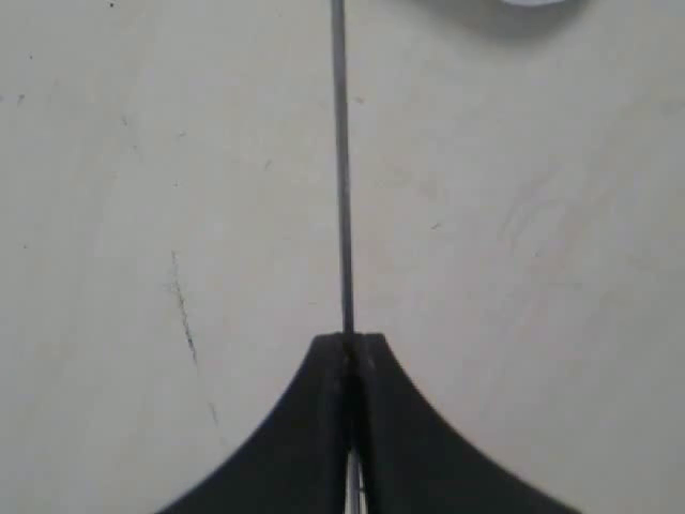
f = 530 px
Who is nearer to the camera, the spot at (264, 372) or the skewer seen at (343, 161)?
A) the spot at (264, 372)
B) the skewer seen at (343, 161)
B
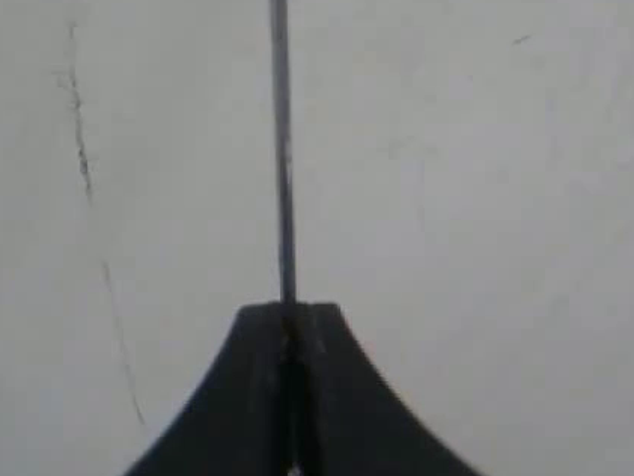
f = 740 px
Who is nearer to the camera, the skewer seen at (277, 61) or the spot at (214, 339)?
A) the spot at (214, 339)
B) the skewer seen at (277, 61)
B
